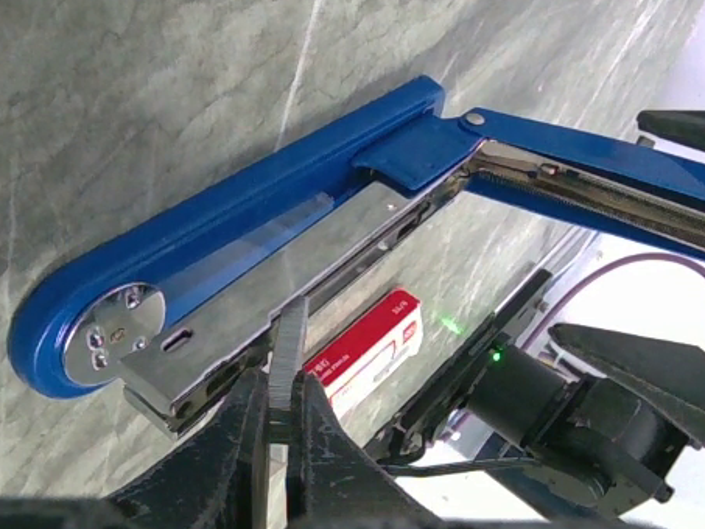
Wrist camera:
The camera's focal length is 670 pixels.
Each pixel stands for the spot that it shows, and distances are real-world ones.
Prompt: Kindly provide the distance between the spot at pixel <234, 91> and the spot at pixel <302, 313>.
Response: Roughly 0.055 metres.

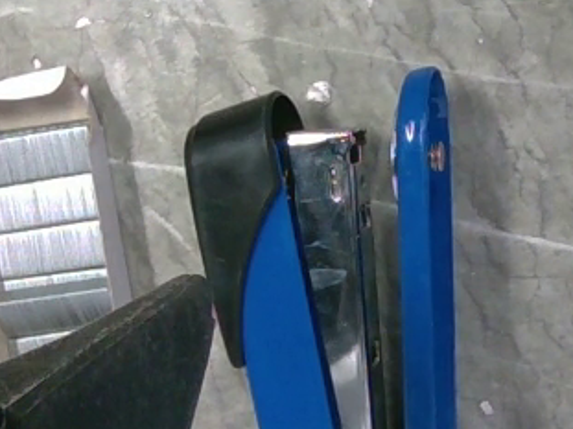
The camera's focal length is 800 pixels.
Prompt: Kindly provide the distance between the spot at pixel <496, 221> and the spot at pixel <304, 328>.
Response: Roughly 0.059 metres.

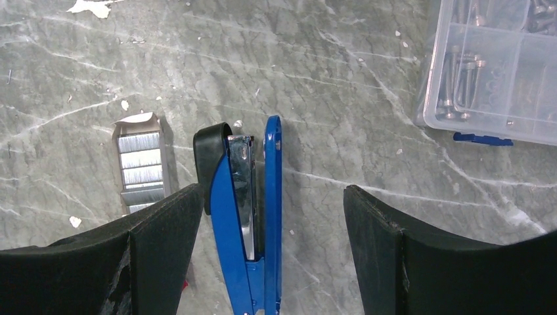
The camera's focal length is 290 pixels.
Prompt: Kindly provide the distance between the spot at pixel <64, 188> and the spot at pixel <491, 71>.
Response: Roughly 0.333 metres.

